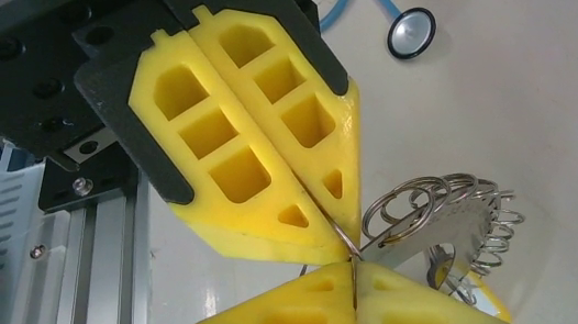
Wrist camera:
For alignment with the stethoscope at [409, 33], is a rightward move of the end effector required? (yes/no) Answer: Yes
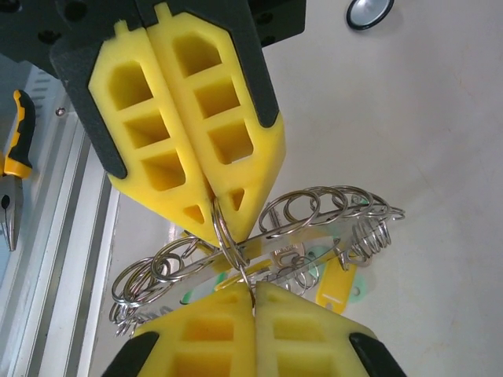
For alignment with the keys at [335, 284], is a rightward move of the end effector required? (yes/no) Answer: Yes
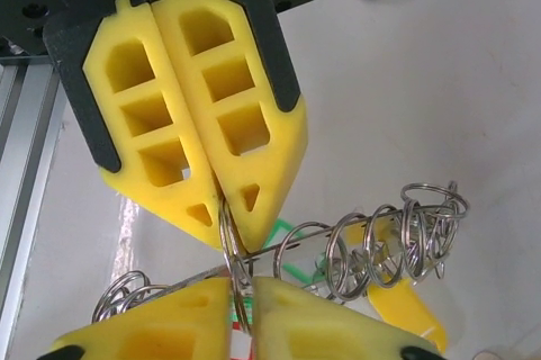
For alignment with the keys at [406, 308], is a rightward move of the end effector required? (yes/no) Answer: Yes
